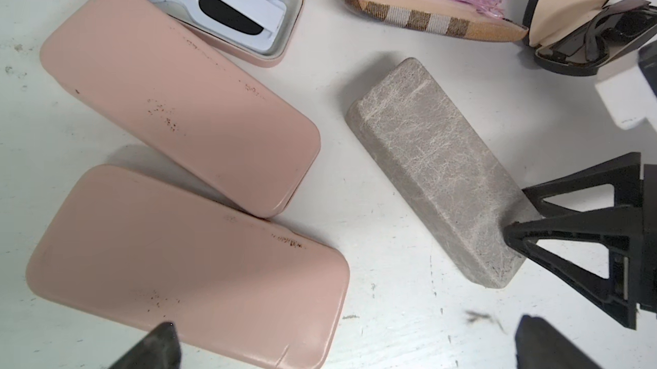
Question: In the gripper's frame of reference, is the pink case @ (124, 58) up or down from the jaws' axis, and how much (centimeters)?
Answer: The gripper should go 3.5 centimeters up.

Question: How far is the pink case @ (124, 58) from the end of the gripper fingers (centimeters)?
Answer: That's about 20.8 centimeters.

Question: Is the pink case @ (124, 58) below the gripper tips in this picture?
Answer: No.

